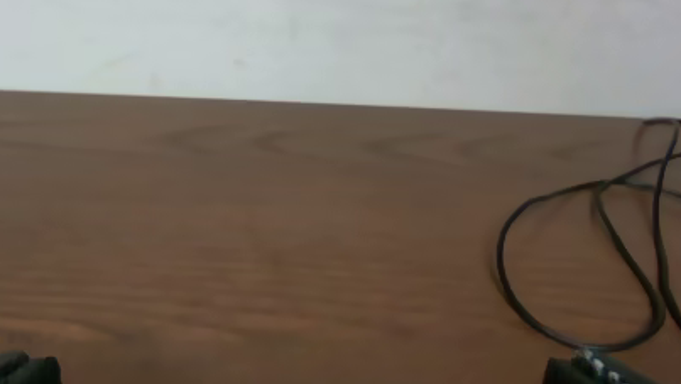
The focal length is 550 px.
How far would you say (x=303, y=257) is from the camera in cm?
38.7

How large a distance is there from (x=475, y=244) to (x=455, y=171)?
110 millimetres

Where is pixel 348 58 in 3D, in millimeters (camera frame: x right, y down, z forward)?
(8, -145, 598)

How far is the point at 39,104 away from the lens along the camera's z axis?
1.761ft

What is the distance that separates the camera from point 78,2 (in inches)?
20.38

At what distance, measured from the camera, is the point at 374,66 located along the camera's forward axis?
1.994ft

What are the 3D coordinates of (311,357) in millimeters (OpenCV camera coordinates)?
(-17, 94, 312)

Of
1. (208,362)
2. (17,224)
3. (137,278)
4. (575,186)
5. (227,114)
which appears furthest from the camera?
(227,114)

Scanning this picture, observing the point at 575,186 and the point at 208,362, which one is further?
the point at 575,186

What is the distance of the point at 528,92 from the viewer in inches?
25.97

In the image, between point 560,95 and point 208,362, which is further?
point 560,95

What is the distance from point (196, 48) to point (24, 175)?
0.218 metres

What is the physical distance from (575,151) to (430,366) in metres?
0.362

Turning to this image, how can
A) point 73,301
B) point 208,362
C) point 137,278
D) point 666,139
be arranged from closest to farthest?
point 208,362, point 73,301, point 137,278, point 666,139

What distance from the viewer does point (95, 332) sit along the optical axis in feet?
1.000

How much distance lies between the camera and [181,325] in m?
0.319

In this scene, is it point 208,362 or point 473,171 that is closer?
point 208,362

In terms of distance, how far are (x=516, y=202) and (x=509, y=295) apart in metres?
0.133

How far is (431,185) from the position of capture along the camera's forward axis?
495mm

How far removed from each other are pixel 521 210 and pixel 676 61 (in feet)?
1.188

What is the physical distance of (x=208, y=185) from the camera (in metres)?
0.451

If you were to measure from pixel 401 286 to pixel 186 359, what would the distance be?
149 mm

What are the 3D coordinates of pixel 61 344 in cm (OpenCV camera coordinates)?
(-15.5, 8.5, 29.5)
